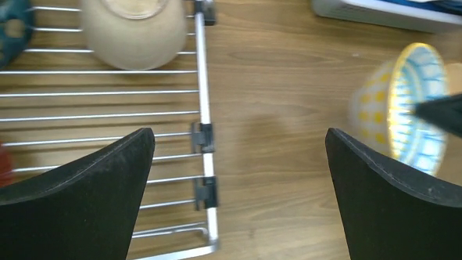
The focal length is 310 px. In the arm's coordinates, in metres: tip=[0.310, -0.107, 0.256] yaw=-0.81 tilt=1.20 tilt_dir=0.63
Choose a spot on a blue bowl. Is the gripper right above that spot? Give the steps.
Blue bowl: pixel (16, 9)
Going straight down, the gripper lands at: (183, 170)
Error right in the image ≈ -0.170 m
Error up in the image ≈ 0.137 m
Image right, in the arm's axes = (cos(yaw), sin(yaw)) = (cos(-0.81), sin(-0.81)) = (0.689, -0.724)
Image up, in the arm's axes = (-sin(yaw), cos(yaw)) = (0.724, 0.689)
Move = error right * image right + error up * image up = -0.170 * (0.689, -0.724) + 0.137 * (0.724, 0.689) = (-0.018, 0.217) m
Target = tip + move = (0.310, -0.107) + (-0.018, 0.217) = (0.292, 0.110) m
Distance to move = sqrt((-0.018)^2 + 0.217^2) = 0.218 m
Lined up (within 0.02 m)? 0.218 >= 0.02, so no
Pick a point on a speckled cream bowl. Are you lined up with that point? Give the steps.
Speckled cream bowl: pixel (134, 27)
Going straight down, the gripper lands at: (183, 170)
Error right in the image ≈ -0.064 m
Error up in the image ≈ 0.123 m
Image right, in the arm's axes = (cos(yaw), sin(yaw)) = (cos(-0.81), sin(-0.81)) = (0.689, -0.724)
Image up, in the arm's axes = (-sin(yaw), cos(yaw)) = (0.724, 0.689)
Move = error right * image right + error up * image up = -0.064 * (0.689, -0.724) + 0.123 * (0.724, 0.689) = (0.045, 0.131) m
Target = tip + move = (0.310, -0.107) + (0.045, 0.131) = (0.355, 0.024) m
Distance to move = sqrt(0.045^2 + 0.131^2) = 0.139 m
Lined up (within 0.02 m)? 0.139 >= 0.02, so no
